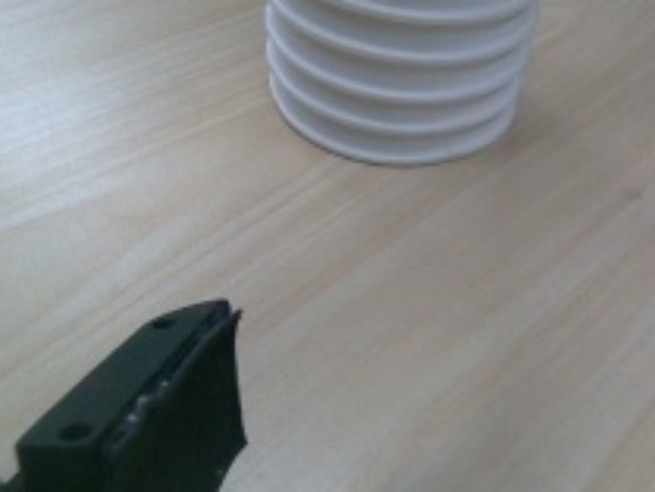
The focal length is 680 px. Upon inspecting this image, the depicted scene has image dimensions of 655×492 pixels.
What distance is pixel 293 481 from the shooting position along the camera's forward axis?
0.146 m

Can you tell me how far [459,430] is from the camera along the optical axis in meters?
0.154

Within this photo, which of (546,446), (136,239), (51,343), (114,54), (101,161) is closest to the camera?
(546,446)

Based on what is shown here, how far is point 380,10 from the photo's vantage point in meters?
0.184

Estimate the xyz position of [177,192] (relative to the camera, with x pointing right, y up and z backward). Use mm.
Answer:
(-43, 15, -209)

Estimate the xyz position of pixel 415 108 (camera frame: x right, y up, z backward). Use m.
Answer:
(0.027, 0.041, -0.205)

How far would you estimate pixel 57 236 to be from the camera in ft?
0.641

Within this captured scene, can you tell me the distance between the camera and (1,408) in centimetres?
15.8

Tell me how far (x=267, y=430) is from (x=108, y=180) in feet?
0.319

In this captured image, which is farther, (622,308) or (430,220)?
(430,220)

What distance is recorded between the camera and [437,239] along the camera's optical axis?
198 mm

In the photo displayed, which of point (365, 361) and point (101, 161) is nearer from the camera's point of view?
point (365, 361)

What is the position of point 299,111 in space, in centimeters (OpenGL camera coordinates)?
(-0.8, 4.3, -22.4)

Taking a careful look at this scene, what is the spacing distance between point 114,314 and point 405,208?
3.41 inches

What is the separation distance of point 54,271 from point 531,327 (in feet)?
0.410

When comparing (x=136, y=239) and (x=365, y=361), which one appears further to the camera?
(x=136, y=239)

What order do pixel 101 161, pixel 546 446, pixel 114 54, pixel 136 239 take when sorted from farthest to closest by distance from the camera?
pixel 114 54 → pixel 101 161 → pixel 136 239 → pixel 546 446

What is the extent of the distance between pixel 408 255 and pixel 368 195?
1.06 inches

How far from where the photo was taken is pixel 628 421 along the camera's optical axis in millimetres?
155

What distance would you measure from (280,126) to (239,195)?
0.036 meters

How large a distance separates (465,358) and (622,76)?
16.0 cm

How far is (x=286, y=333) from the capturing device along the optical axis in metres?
0.173

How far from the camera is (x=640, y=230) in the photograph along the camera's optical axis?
202 mm
